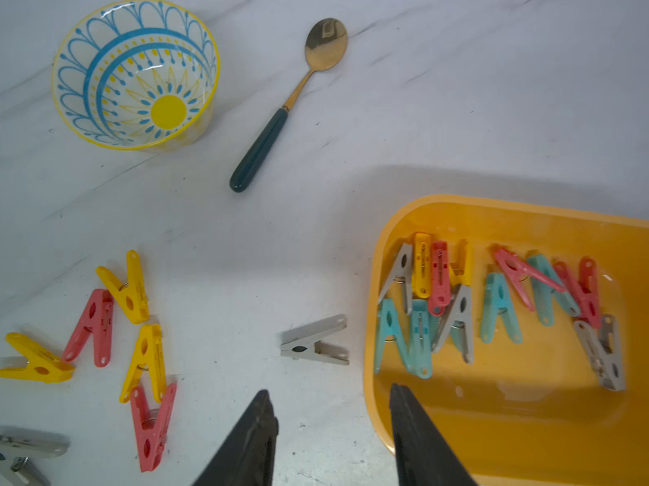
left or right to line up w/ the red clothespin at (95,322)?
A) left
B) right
A)
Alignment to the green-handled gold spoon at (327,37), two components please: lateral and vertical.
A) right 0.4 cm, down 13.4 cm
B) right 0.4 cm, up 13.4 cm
B)
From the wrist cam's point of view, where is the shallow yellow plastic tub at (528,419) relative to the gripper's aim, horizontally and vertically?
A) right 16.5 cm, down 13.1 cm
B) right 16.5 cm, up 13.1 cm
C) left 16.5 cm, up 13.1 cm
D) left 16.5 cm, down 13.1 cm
A)
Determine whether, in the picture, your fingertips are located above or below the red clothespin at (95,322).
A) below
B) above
A)
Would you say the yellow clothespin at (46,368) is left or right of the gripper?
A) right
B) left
B)
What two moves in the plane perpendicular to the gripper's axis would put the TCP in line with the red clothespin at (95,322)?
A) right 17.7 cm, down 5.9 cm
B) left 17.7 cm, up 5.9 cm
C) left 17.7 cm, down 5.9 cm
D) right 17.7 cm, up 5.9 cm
C)
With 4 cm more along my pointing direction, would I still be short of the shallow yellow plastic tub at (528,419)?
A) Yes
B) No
A)
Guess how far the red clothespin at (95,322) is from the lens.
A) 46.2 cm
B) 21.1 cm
B)
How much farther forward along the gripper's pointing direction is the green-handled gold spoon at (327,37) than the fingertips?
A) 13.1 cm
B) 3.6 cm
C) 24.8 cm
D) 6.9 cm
C)
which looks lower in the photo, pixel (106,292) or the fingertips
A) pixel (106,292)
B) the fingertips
B)
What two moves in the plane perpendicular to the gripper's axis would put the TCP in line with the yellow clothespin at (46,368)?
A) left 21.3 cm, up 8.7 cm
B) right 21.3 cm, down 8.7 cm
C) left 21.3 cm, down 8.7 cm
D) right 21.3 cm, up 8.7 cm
C)
